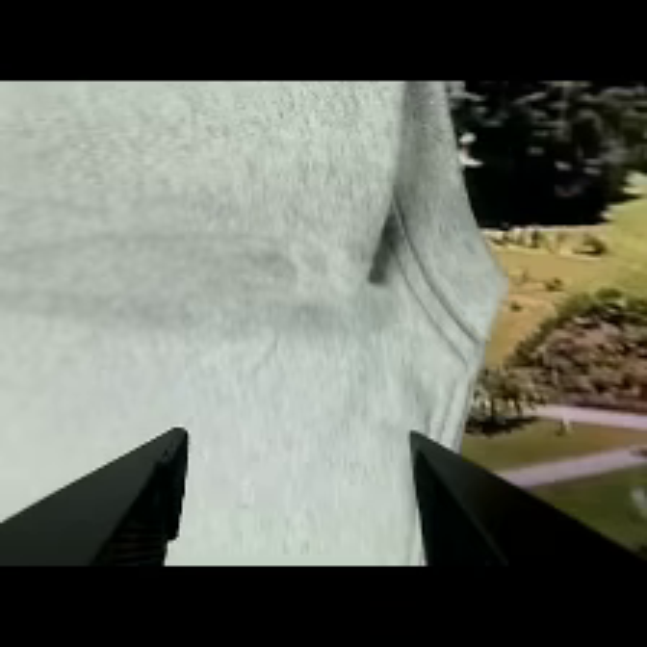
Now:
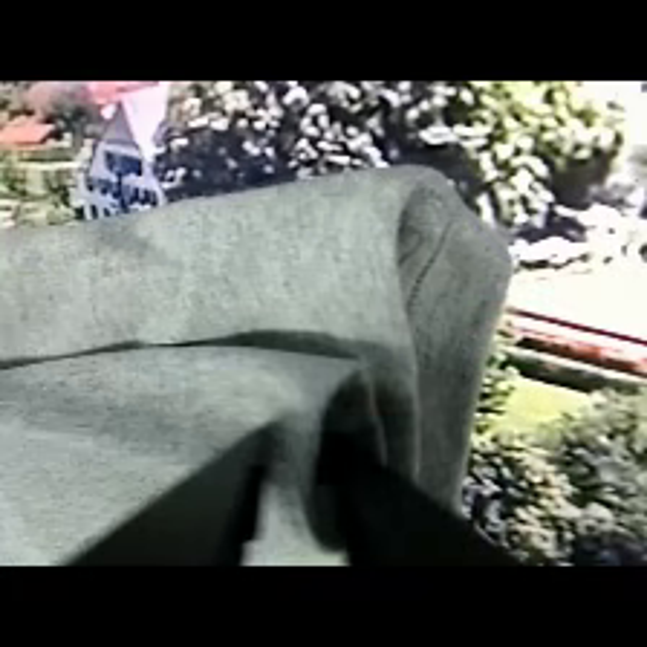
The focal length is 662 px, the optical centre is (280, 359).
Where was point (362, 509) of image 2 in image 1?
on the gripper
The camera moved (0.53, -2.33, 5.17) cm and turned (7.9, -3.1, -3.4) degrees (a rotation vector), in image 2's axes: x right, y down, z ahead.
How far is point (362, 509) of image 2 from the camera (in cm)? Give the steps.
Same point in image 1: it moves with the camera, so can't triangulate
Depth ≈ 13.8 cm
